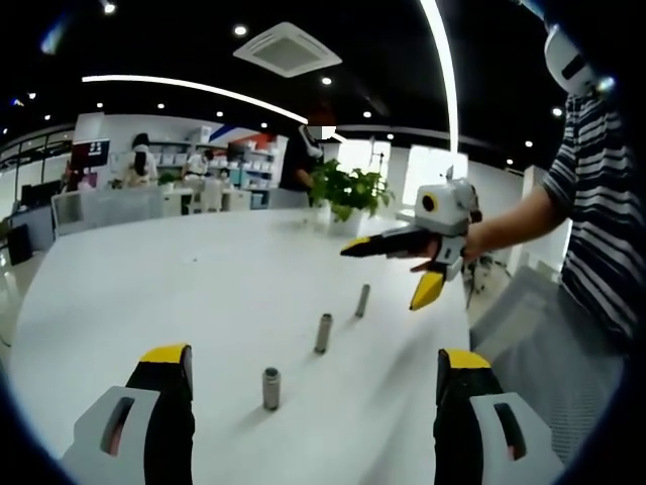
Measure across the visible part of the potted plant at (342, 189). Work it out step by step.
Real size: about 29.2 cm
Edge pixels: (320, 166), (365, 213)
Size in the image = sqrt((365 - 320)^2 + (213 - 166)^2) = 65 px
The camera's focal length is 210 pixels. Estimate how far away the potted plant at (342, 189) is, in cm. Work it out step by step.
Depth = focal length * real size / size in the image = 210 * 29.2 / 65 = 94.3 cm
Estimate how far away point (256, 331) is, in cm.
27.5
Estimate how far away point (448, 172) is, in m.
2.599
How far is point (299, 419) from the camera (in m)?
0.155
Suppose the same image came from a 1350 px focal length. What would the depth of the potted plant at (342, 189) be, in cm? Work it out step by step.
Depth = focal length * real size / size in the image = 1350 * 29.2 / 65 = 606.5 cm
